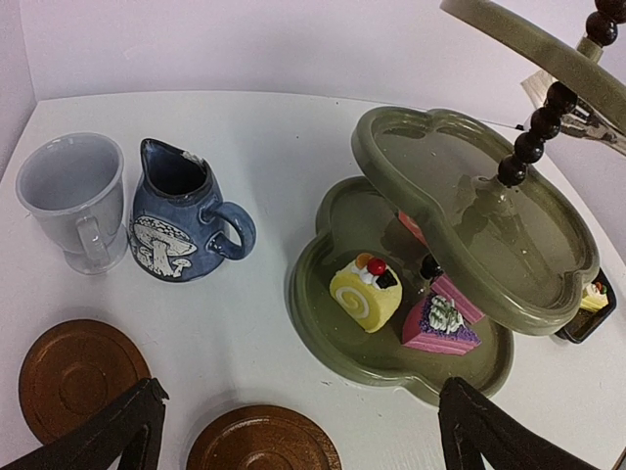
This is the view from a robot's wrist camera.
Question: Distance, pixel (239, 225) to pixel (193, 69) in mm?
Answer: 349 millimetres

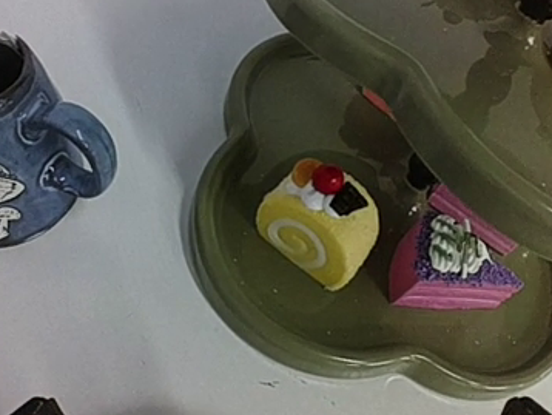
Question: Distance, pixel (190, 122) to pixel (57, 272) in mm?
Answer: 125 millimetres

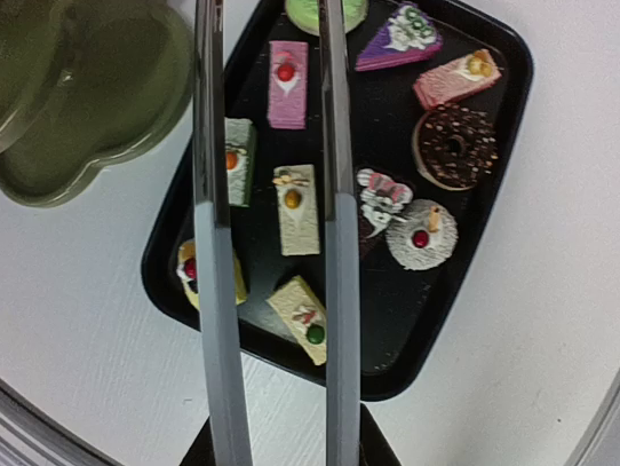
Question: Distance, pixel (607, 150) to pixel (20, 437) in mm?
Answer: 699 millimetres

